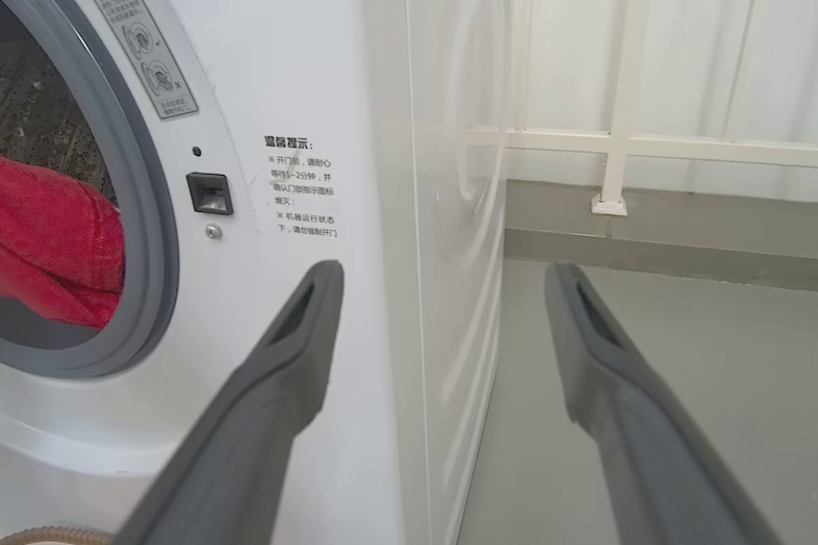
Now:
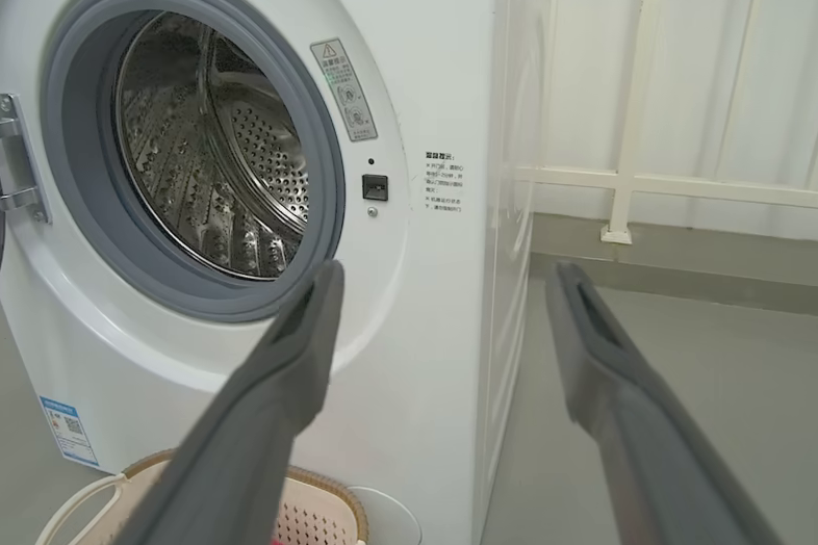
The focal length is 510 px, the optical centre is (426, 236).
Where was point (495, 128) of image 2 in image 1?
[387, 89]
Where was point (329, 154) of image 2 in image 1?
[132, 140]
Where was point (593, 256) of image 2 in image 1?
[584, 232]
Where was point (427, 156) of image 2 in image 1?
[268, 144]
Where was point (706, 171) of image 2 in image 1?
[710, 128]
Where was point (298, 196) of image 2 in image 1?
hidden
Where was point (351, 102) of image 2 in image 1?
[147, 52]
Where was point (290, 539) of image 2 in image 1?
out of view
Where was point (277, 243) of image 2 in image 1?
hidden
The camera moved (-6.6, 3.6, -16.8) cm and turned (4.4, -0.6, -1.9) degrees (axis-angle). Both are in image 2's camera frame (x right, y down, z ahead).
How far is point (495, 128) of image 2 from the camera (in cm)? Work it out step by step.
Match in image 1: (387, 89)
Lens distortion: small
Without the rotation = (387, 89) rotated by (-4.4, 0.6, 1.9) degrees = (397, 130)
Parallax in x = 397 - 495 = -98 px
Pixels from centre = 397 - 426 = -29 px
Depth = (focal length × move right - pixels from centre × move ahead) / parallax = (510 × (-6.6) - (-29) × (-16.8)) / (-98) = (-3366 - 487.2) / (-98) = -3853.2 / (-98) = 39.3 cm
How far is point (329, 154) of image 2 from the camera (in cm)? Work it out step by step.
Match in image 1: (132, 140)
Lens distortion: small
Without the rotation = (132, 140) rotated by (-4.4, 0.6, 1.9) degrees = (145, 171)
Parallax in x = 145 - 329 = -184 px
Pixels from centre = 145 - 426 = -281 px
Depth = (focal length × move right - pixels from centre × move ahead) / parallax = (510 × (-6.6) - (-281) × (-16.8)) / (-184) = (-3366 - 4720.8) / (-184) = -8086.8 / (-184) = 44.0 cm
